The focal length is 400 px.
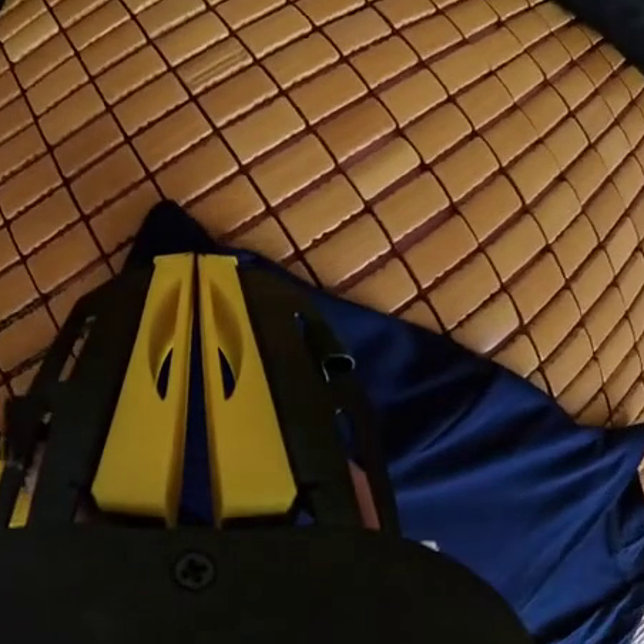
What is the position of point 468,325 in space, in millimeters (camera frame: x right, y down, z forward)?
(72, 3, 196)

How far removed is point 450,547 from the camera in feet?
0.641

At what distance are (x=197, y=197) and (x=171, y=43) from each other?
0.295 feet

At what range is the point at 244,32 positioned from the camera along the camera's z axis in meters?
0.172

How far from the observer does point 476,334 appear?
0.647 ft

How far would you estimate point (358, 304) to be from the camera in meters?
0.185

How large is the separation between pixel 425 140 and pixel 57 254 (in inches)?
7.58

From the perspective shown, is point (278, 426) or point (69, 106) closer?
point (278, 426)

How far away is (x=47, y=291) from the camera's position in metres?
0.159

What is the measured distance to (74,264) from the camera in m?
0.161

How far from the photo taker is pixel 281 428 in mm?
75

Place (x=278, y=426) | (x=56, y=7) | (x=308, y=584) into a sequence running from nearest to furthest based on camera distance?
1. (x=308, y=584)
2. (x=278, y=426)
3. (x=56, y=7)

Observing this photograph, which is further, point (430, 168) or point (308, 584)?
point (430, 168)

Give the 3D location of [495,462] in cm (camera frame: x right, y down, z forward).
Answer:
(9.0, 7.1, 19.6)

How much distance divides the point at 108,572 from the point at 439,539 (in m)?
0.191

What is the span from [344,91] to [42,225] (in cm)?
16.8

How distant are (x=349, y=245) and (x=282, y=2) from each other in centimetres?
14.0

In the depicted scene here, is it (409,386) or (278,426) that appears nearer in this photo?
(278,426)

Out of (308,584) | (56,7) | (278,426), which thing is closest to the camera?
(308,584)

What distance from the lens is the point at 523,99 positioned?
0.203 meters

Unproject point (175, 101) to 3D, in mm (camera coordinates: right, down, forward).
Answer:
(-67, -108, 167)

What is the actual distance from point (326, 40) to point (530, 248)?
152 mm

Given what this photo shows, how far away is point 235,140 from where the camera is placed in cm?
17.3
